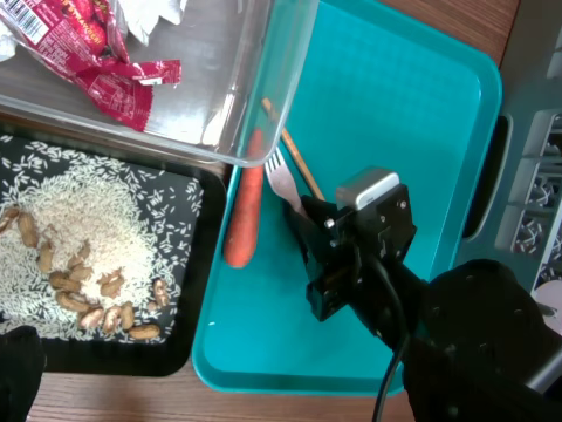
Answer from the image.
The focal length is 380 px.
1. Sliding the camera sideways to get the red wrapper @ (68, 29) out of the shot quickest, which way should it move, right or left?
Right.
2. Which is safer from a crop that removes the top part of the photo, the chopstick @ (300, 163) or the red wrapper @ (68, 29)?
The chopstick.
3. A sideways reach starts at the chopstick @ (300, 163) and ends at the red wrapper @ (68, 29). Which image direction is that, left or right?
Left.
